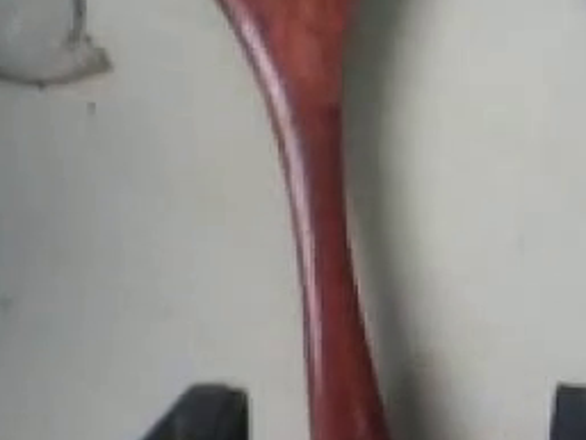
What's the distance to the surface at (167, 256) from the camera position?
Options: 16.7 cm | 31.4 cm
16.7 cm
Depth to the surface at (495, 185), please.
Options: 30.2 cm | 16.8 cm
16.8 cm
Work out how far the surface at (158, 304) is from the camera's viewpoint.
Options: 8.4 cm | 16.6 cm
16.6 cm
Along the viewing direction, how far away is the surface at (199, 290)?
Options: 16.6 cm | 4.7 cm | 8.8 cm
16.6 cm
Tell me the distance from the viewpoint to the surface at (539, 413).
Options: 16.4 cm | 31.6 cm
16.4 cm
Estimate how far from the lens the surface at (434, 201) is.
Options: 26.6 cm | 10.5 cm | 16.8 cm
16.8 cm
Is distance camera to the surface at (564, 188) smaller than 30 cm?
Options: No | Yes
Yes
